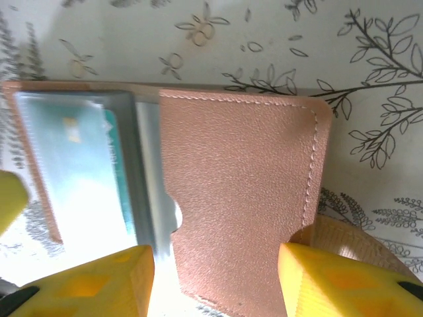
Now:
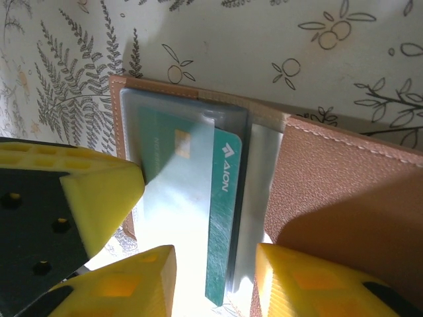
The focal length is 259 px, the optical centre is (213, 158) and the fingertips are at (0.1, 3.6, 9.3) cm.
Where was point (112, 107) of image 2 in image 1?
[12, 113]
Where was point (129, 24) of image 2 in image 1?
[23, 19]
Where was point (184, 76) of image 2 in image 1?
[86, 71]
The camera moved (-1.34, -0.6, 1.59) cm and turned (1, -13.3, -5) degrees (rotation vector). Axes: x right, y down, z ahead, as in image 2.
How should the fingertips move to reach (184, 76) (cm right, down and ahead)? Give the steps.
In image 1: (86, 71)
Lens distortion: small
Corrected for the turn = (86, 71) rotated by (-1, 13.3, 5) degrees = (161, 75)
Shift in x = 161 - 184 = -23 px
Pixels from centre = 161 - 213 = -52 px
Depth = (focal length * move right - pixels from centre * move ahead) / shift = (259 * (-1.34) - (-52) * 1.59) / (-23) = (-347.06 - (-82.68)) / (-23) = -264.38 / (-23) = 11.5 cm
Right of the camera = (x - centre x) * depth / focal length = (184 - 213) * 11.5 / 259 = -1.3 cm
Down from the camera = (y - centre y) * depth / focal length = (76 - 158) * 11.5 / 259 = -3.6 cm
Offset = (right, down, depth) - fingertips = (-1.3, -3.6, 11.5) - (0.1, 3.6, 9.3) = (-1.4, -7.2, 2.2) cm
Is that point where the fingertips would close? no
